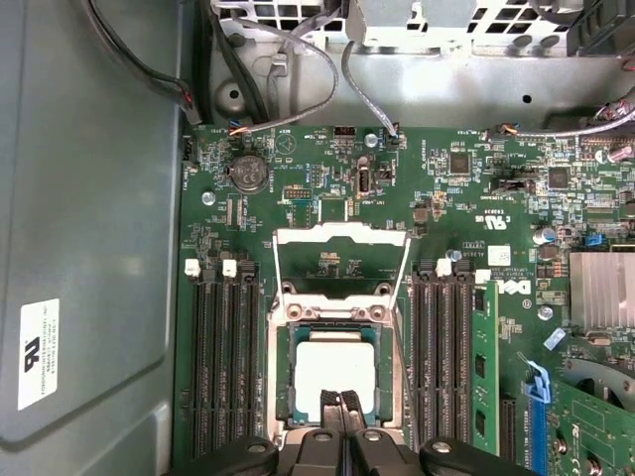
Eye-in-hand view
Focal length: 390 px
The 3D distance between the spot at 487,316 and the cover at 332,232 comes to 9.4 centimetres.
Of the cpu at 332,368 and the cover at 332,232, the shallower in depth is the cover.
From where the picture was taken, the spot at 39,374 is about 11.8 centimetres away.
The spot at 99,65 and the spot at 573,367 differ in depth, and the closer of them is the spot at 99,65.
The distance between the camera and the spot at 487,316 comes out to 19.9 centimetres.
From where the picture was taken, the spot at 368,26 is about 15.0 centimetres away.
